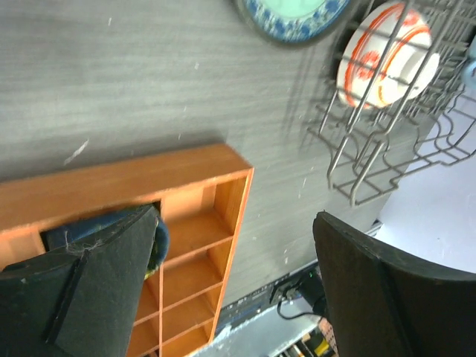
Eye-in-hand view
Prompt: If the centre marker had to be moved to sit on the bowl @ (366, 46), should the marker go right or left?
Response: right

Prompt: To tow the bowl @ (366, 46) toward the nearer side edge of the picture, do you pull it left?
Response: no

